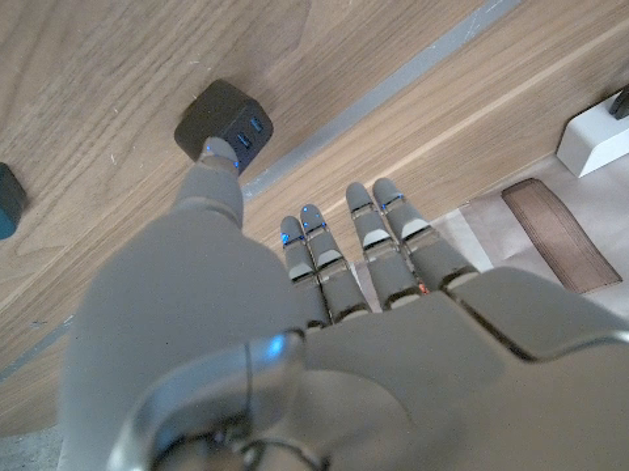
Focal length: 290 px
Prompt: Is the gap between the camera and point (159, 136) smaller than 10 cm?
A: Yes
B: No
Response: B

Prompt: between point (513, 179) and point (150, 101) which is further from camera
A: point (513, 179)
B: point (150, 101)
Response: A

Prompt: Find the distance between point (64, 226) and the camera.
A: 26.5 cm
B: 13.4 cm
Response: A

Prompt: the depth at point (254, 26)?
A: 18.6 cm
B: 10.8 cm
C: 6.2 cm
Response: A

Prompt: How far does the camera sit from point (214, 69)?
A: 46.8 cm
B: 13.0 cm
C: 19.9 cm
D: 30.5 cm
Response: C

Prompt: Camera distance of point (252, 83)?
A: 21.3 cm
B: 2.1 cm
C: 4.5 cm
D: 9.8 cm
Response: A

